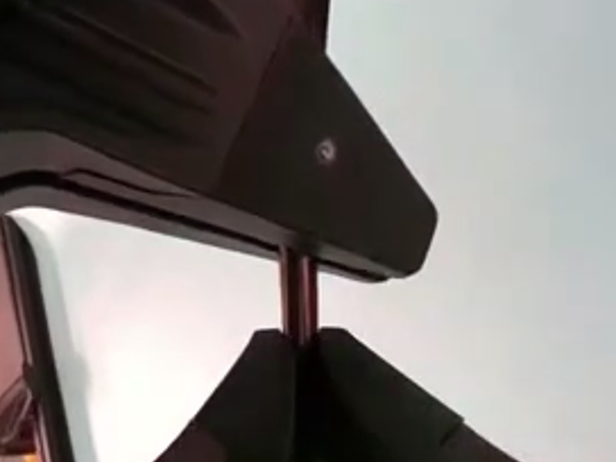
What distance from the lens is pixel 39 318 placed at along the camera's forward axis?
0.466 m

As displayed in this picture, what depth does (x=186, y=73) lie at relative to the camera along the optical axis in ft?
0.296

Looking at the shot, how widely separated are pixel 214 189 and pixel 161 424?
0.277m

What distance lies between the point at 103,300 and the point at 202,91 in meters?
0.326

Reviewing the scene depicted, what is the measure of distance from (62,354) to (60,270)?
0.172 ft

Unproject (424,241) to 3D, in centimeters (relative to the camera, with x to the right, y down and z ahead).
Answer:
(1.7, 0.2, 11.0)

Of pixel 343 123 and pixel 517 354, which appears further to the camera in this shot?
pixel 517 354

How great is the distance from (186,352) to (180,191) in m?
0.247

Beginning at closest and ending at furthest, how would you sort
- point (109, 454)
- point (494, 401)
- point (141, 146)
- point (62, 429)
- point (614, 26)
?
point (141, 146)
point (614, 26)
point (494, 401)
point (109, 454)
point (62, 429)

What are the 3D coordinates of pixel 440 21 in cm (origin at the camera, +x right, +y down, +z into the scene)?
(3.8, -6.2, 22.1)

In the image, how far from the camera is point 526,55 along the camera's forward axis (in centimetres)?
19.8

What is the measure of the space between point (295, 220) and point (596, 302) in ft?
0.366

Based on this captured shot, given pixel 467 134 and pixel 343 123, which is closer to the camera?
pixel 343 123

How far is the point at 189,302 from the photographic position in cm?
32.7

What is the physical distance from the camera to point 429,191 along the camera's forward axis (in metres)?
0.222

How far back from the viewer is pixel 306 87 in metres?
0.099

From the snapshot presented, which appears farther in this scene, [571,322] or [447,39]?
[447,39]

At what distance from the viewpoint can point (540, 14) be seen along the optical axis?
0.643ft

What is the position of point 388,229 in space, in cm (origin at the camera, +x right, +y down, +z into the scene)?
(1.1, 0.0, 10.6)

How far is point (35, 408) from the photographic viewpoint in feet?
1.436

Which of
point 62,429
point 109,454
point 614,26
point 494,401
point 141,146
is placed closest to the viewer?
point 141,146

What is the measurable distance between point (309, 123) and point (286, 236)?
1.5 centimetres

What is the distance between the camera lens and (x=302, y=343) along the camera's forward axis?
0.100m
